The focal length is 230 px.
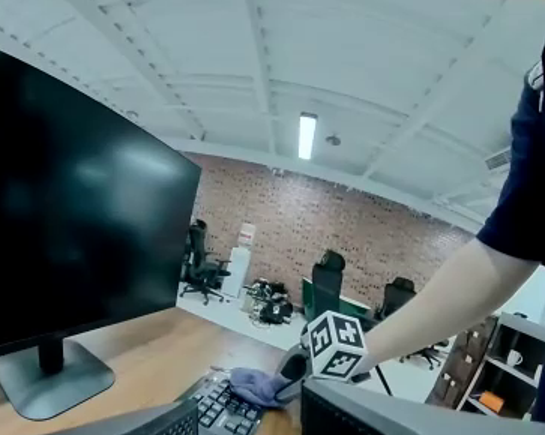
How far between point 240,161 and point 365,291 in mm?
3395

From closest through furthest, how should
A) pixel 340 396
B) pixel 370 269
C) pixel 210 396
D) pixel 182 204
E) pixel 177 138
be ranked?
pixel 340 396 → pixel 210 396 → pixel 182 204 → pixel 370 269 → pixel 177 138

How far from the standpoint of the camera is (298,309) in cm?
389.6

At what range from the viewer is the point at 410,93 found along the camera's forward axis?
85.30 inches

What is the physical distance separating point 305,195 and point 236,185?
1.304 meters

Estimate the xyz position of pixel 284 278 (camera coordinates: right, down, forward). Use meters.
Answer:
(0.232, 1.096, 4.032)

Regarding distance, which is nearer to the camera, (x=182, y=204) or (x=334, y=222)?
(x=182, y=204)

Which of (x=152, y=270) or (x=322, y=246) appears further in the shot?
(x=322, y=246)

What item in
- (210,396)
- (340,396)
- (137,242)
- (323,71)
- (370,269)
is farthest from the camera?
(370,269)

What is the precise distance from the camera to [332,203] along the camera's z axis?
4220 mm

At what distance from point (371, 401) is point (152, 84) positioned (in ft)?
12.076

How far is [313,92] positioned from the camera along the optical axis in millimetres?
2688

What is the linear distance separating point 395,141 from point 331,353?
3.215 m

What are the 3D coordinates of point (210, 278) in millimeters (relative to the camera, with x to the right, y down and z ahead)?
(-891, 862, 3108)

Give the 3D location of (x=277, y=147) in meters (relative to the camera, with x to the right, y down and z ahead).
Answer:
(0.092, -1.299, 4.303)

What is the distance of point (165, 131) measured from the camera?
451.2cm

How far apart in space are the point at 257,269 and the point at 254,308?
45.33 inches

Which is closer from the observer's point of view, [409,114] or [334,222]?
[409,114]

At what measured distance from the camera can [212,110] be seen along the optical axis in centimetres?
342.6

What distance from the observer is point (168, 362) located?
15.52 inches

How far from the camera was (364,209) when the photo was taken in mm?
4162

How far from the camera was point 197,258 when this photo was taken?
2.921 metres

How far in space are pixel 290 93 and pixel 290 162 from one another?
156.1 cm
